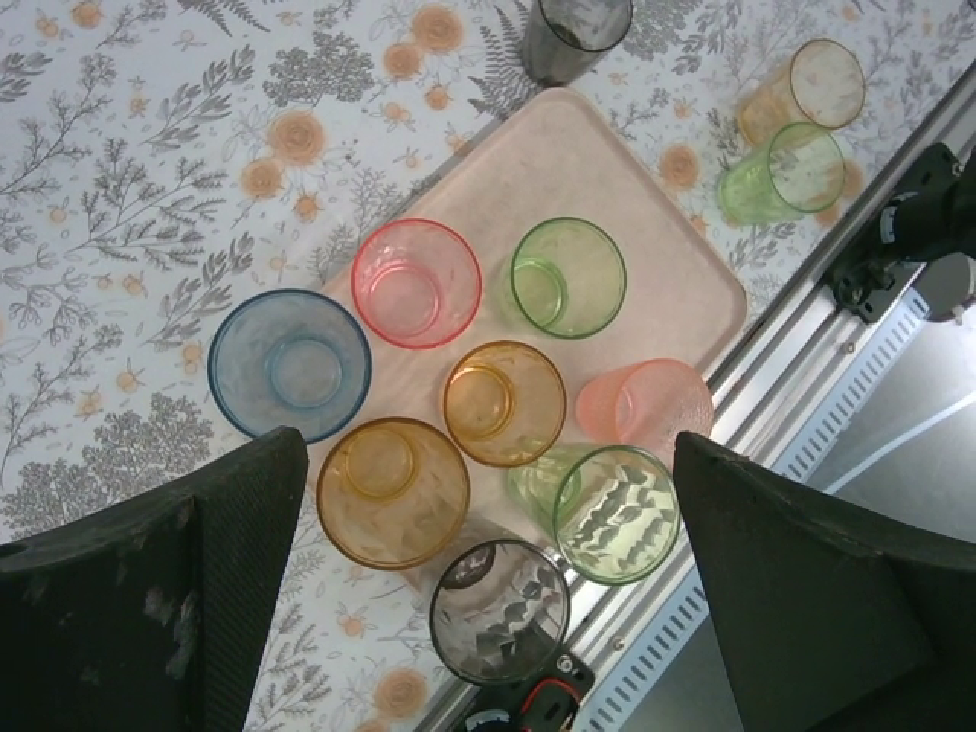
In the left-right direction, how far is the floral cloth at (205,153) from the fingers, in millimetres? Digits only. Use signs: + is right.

-210

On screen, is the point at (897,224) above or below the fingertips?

above

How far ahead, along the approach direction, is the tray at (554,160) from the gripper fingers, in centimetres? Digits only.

37.2

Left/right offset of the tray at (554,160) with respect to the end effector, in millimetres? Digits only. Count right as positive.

54

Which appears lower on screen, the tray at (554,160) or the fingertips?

the fingertips

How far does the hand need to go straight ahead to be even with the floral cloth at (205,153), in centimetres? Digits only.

31.9

